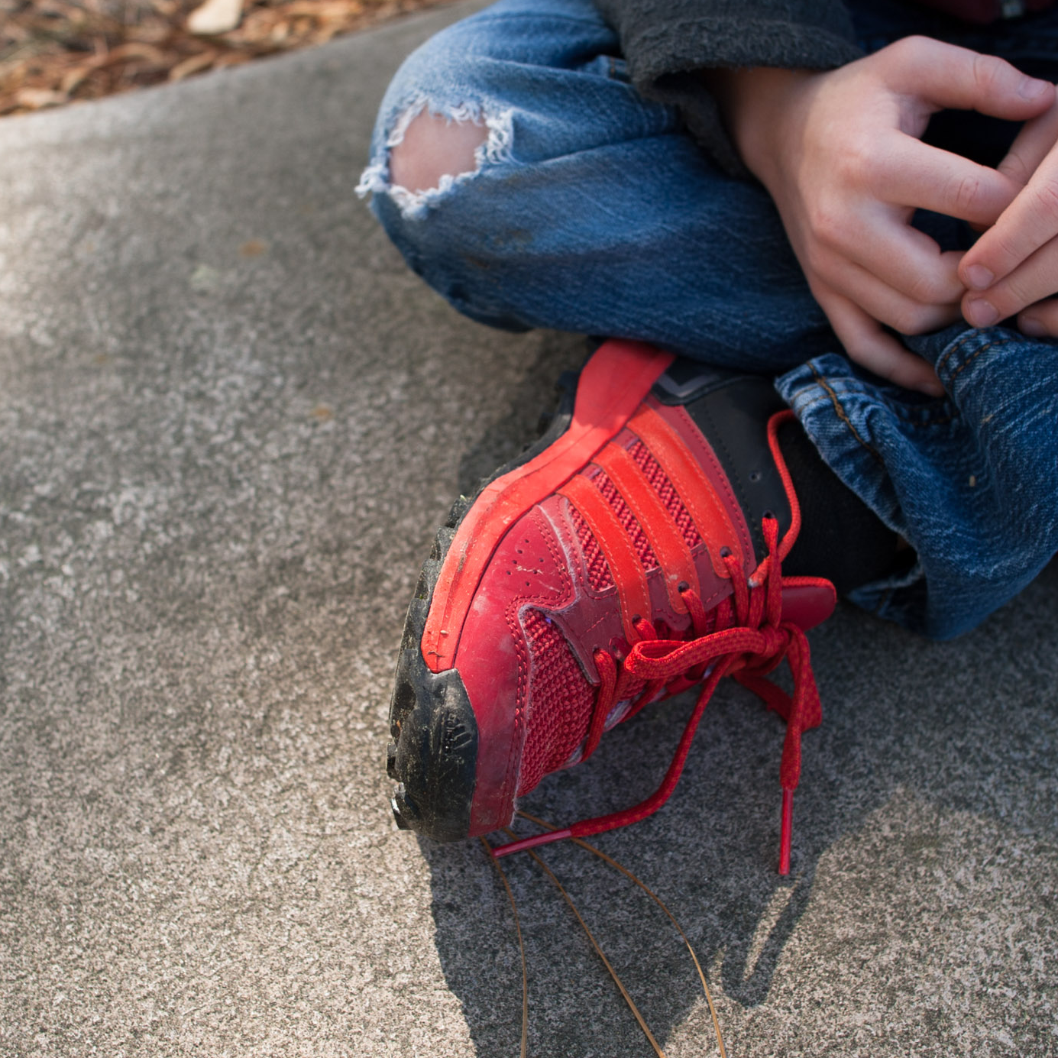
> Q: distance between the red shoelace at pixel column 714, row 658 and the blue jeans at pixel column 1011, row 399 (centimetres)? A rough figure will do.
About 12 cm.
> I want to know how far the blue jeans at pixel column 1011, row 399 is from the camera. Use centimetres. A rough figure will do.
About 43 cm.
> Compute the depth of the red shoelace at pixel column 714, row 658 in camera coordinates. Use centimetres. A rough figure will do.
About 44 cm.
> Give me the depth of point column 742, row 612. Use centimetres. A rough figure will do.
About 45 cm.
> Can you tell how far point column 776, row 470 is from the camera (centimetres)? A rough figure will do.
About 46 cm.
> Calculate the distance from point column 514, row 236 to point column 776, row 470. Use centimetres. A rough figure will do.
About 11 cm.
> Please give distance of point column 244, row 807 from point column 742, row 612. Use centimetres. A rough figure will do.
About 16 cm.
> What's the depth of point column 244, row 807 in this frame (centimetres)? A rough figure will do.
About 44 cm.
